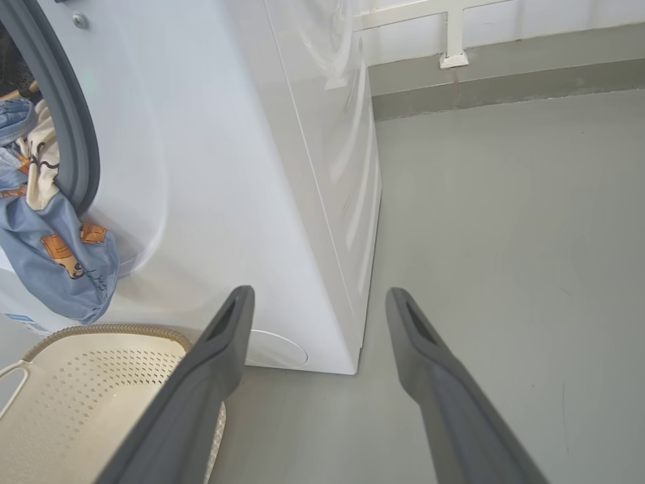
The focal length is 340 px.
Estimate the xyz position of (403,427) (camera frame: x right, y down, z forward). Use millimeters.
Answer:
(95, 217, 395)

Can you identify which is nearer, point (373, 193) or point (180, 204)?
point (180, 204)

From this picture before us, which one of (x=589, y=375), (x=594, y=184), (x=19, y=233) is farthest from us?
(x=594, y=184)

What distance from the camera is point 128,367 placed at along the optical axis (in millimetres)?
491

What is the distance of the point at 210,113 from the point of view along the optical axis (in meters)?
0.19

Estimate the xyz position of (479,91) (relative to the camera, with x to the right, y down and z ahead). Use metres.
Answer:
(0.372, -0.356, 0.795)

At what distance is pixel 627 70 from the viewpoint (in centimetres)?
70.4

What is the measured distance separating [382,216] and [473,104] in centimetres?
41.2

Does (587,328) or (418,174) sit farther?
(418,174)

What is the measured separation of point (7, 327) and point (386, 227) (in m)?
0.85

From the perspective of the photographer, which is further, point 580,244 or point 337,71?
point 580,244

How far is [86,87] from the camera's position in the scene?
0.703 feet

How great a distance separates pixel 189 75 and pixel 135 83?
1.79 inches

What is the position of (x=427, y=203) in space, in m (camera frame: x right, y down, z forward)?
(0.200, -0.074, 0.645)

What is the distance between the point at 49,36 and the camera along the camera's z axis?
0.19m

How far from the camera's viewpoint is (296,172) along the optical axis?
9.22 inches

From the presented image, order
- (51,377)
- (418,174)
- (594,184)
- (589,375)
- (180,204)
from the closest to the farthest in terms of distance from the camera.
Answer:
1. (180,204)
2. (589,375)
3. (51,377)
4. (594,184)
5. (418,174)

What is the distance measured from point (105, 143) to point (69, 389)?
1.390 feet

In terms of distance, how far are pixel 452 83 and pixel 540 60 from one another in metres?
0.20

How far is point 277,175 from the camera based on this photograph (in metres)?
0.22

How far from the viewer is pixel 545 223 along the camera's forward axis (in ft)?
1.79

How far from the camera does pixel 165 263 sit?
1.045 ft

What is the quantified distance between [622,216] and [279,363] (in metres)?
0.56
